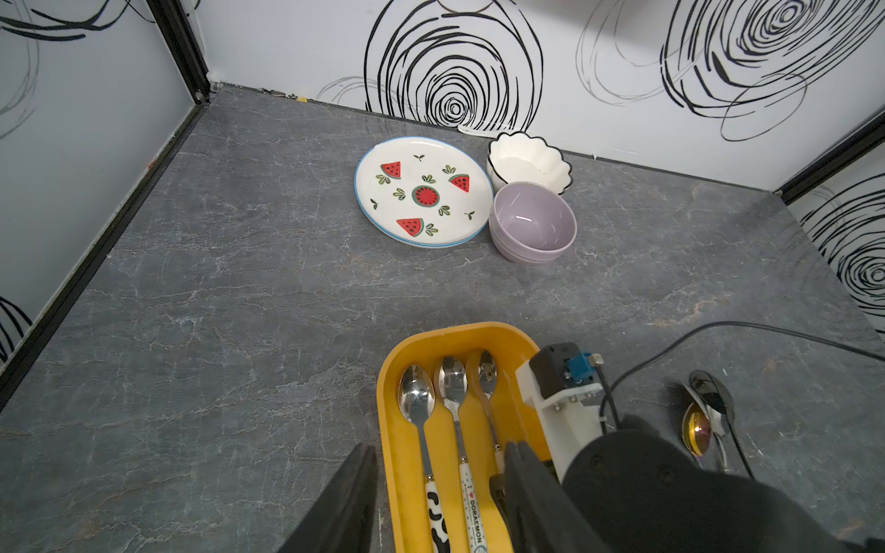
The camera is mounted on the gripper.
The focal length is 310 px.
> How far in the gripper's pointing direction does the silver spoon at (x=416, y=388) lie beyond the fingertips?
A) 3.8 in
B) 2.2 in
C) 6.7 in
C
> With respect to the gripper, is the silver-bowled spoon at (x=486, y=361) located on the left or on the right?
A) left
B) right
B
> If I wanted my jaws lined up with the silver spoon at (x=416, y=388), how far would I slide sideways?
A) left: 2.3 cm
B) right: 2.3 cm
A
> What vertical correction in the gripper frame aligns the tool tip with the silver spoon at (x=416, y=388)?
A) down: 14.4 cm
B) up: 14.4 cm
A
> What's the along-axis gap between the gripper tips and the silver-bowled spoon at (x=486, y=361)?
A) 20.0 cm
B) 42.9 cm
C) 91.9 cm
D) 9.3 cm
A
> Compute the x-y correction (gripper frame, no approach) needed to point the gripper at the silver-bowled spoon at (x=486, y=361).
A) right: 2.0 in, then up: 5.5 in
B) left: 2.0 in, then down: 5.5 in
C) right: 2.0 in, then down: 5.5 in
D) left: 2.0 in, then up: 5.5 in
C
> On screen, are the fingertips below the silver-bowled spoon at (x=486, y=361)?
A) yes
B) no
A
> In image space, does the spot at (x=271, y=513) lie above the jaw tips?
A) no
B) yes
A
